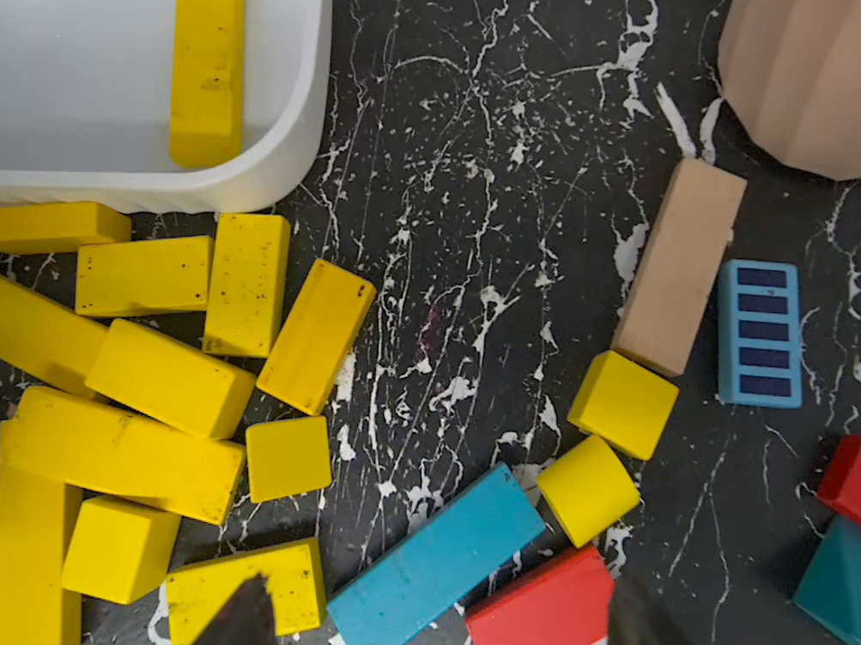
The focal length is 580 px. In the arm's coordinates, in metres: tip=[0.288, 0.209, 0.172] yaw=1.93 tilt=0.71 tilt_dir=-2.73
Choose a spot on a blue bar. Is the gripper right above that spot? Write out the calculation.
Blue bar: at (432, 569)
Where the gripper would land: (460, 506)
Error right in the picture ~ -0.012 m
Error up in the picture ~ -0.022 m
Picture right, in the arm's axes = (cos(yaw), sin(yaw)) = (cos(1.93), sin(1.93)) = (-0.352, 0.936)
Picture up, in the arm's axes = (-sin(yaw), cos(yaw)) = (-0.936, -0.352)
Move = error right * picture right + error up * picture up = -0.012 * (-0.352, 0.936) + (-0.022) * (-0.936, -0.352) = (0.025, -0.003) m
New position = tip + move = (0.288, 0.209) + (0.025, -0.003) = (0.313, 0.206) m
Length of the move = sqrt(0.025**2 + (-0.003)**2) = 0.025 m
Lined up (within 0.02 m)? 0.025 >= 0.02, so no
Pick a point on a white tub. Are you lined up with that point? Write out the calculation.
White tub: at (42, 189)
Where the gripper would land: (460, 506)
Error right in the picture ~ -0.159 m
Error up in the picture ~ 0.111 m
Picture right, in the arm's axes = (cos(yaw), sin(yaw)) = (cos(1.93), sin(1.93)) = (-0.352, 0.936)
Picture up, in the arm's axes = (-sin(yaw), cos(yaw)) = (-0.936, -0.352)
Move = error right * picture right + error up * picture up = -0.159 * (-0.352, 0.936) + 0.111 * (-0.936, -0.352) = (-0.048, -0.188) m
New position = tip + move = (0.288, 0.209) + (-0.048, -0.188) = (0.240, 0.021) m
Length of the move = sqrt((-0.048)**2 + (-0.188)**2) = 0.194 m
Lined up (within 0.02 m)? 0.194 >= 0.02, so no
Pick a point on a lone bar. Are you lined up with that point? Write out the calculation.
Lone bar: at (204, 71)
Where the gripper would land: (460, 506)
Error right in the picture ~ -0.123 m
Error up in the picture ~ 0.184 m
Picture right, in the arm's axes = (cos(yaw), sin(yaw)) = (cos(1.93), sin(1.93)) = (-0.352, 0.936)
Picture up, in the arm's axes = (-sin(yaw), cos(yaw)) = (-0.936, -0.352)
Move = error right * picture right + error up * picture up = -0.123 * (-0.352, 0.936) + 0.184 * (-0.936, -0.352) = (-0.129, -0.180) m
New position = tip + move = (0.288, 0.209) + (-0.129, -0.180) = (0.159, 0.029) m
Length of the move = sqrt((-0.129)**2 + (-0.180)**2) = 0.221 m
Lined up (within 0.02 m)? 0.221 >= 0.02, so no
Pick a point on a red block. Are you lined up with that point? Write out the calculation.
Red block: at (537, 617)
Where the gripper would land: (460, 506)
Error right in the picture ~ 0.031 m
Error up in the picture ~ -0.038 m
Picture right, in the arm's axes = (cos(yaw), sin(yaw)) = (cos(1.93), sin(1.93)) = (-0.352, 0.936)
Picture up, in the arm's axes = (-sin(yaw), cos(yaw)) = (-0.936, -0.352)
Move = error right * picture right + error up * picture up = 0.031 * (-0.352, 0.936) + (-0.038) * (-0.936, -0.352) = (0.025, 0.042) m
New position = tip + move = (0.288, 0.209) + (0.025, 0.042) = (0.313, 0.251) m
Length of the move = sqrt(0.025**2 + 0.042**2) = 0.049 m
Lined up (within 0.02 m)? 0.049 >= 0.02, so no
